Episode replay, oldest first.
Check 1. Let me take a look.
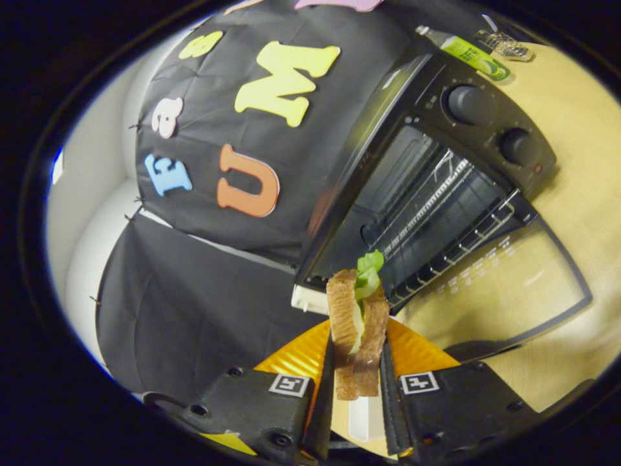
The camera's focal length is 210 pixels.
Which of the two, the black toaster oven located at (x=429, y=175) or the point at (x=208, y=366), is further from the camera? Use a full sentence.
Of the black toaster oven located at (x=429, y=175) and the point at (x=208, y=366), the more remote from the camera is the point at (x=208, y=366).

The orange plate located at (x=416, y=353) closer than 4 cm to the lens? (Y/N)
N.

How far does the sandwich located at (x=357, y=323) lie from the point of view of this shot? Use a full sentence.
From the lens, the sandwich located at (x=357, y=323) is about 10 cm away.

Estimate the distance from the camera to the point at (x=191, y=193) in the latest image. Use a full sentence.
The estimated depth of the point at (x=191, y=193) in the latest image from the camera is 97 cm.

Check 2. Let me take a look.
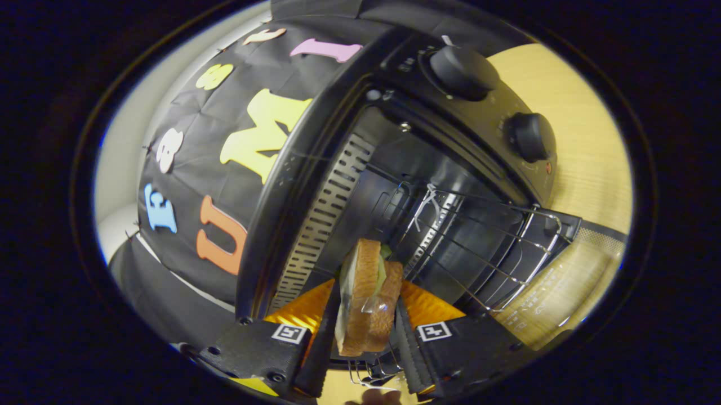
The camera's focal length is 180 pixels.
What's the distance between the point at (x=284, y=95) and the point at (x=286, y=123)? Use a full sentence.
Measured in 3D, the distance from the point at (x=284, y=95) to the point at (x=286, y=123) is 15 cm.

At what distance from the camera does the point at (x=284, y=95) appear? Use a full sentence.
Looking through the camera, the point at (x=284, y=95) is about 48 cm away.

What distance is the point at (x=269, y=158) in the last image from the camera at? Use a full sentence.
The range from the camera to the point at (x=269, y=158) in the last image is 51 cm.

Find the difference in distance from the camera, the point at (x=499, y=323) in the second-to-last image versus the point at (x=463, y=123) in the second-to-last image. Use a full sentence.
With the point at (x=463, y=123) in the second-to-last image set to zero depth, the point at (x=499, y=323) in the second-to-last image sits at 3 cm.

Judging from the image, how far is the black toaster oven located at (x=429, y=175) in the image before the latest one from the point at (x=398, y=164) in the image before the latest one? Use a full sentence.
The black toaster oven located at (x=429, y=175) in the image before the latest one and the point at (x=398, y=164) in the image before the latest one are 7 cm apart.

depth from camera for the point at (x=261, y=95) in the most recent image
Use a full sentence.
The point at (x=261, y=95) in the most recent image sits 49 cm from the camera.

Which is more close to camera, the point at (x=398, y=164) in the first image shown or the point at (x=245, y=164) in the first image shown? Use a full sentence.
Measured from the camera, the closer of the point at (x=398, y=164) in the first image shown and the point at (x=245, y=164) in the first image shown is the point at (x=398, y=164) in the first image shown.

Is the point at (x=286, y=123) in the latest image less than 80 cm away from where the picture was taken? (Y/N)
Y.

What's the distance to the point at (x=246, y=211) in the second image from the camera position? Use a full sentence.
The depth of the point at (x=246, y=211) in the second image is 53 cm.

